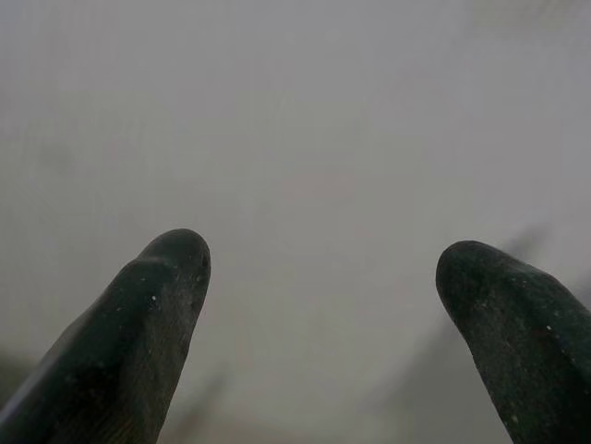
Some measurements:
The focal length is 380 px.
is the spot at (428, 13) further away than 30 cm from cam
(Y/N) N
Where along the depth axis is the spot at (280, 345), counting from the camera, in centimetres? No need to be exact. around 30 cm
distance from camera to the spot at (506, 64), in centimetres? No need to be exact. around 14 cm
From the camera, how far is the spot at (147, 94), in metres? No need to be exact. around 0.18 m
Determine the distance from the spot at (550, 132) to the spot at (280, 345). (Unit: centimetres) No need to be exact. around 24 cm
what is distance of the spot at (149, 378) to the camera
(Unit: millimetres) around 65 mm
